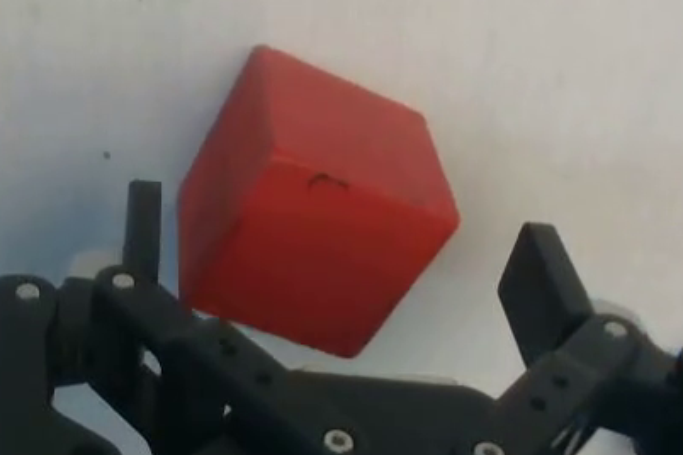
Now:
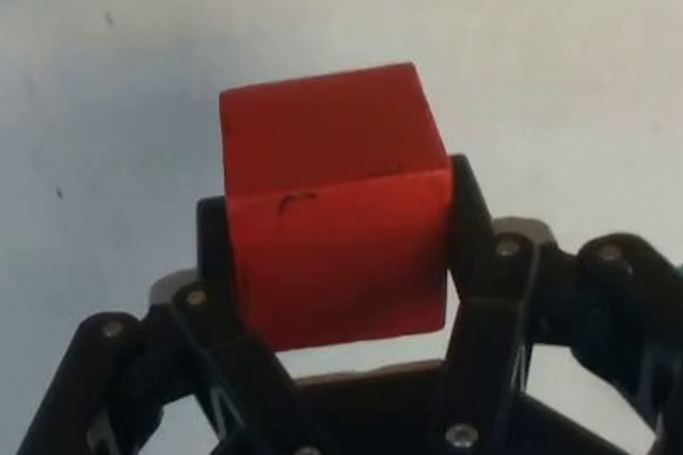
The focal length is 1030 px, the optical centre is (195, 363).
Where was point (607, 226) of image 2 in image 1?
out of view
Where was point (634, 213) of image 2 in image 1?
out of view
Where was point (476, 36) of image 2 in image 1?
out of view
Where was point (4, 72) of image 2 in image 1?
out of view
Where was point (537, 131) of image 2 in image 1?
out of view
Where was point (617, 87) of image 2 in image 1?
out of view
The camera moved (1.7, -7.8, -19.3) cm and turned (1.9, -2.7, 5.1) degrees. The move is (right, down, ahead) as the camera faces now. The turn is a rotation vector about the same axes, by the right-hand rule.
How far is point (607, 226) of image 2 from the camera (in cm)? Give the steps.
Match in image 1: out of view, so can't triangulate
Depth ≈ 41.2 cm
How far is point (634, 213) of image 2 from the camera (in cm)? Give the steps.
Match in image 1: out of view, so can't triangulate
Depth ≈ 40.8 cm
